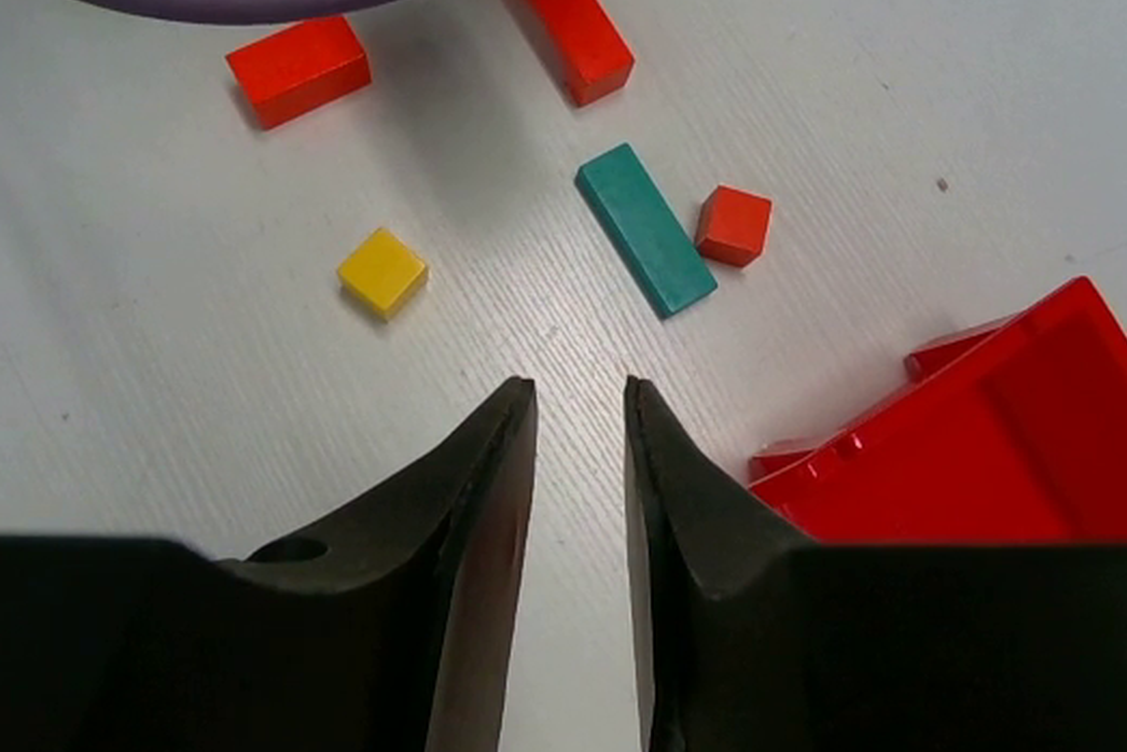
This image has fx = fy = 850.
**Is the red cube at (733,227) narrow enough to fit between the fingers when they open to 6cm? Format: JSON**
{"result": true}

**Is the red bin at (1003,425) down or up from the teal bar at (647,229), going by the image? Format: JSON**
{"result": "down"}

**Which way must the yellow cube at (382,268) move to reach the long red bar at (565,16), left or right? Format: JSON**
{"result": "right"}

**Given that the red bin at (1003,425) won't move, must the yellow cube at (382,268) go left or right to reach it? Format: JSON**
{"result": "right"}

**To get to the red cube at (733,227), must the red bin at (1003,425) move right or left in the picture? Format: JSON**
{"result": "left"}

**Is the yellow cube at (382,268) too wide for the jaws at an opening of 7cm? Format: JSON**
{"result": false}

**Toward the red cube at (733,227) in the image: is the short red bar at (296,70) moved up or down? Format: JSON**
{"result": "down"}

**So in this shot, is the short red bar at (296,70) right or left of the red cube at (733,227)? Format: JSON**
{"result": "left"}

